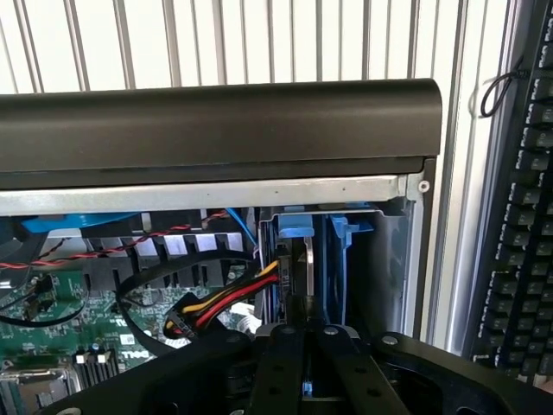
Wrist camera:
Question: The disk near (308, 269) is how far from the camera?
Answer: about 172mm

Question: In this picture, how far from the camera is the point at (439, 81)?
Answer: about 296mm

Question: What's the camera's distance to the point at (282, 259)?
Answer: about 167mm

Question: The point at (523, 288) — depth?
Answer: about 315mm

Question: Distance of the point at (164, 294) from the lens?
Answer: about 324mm

Question: Depth reading at the point at (72, 152)?
Answer: about 136mm

Question: How far off is the point at (498, 157) from whoever took this picture?
Answer: about 310mm

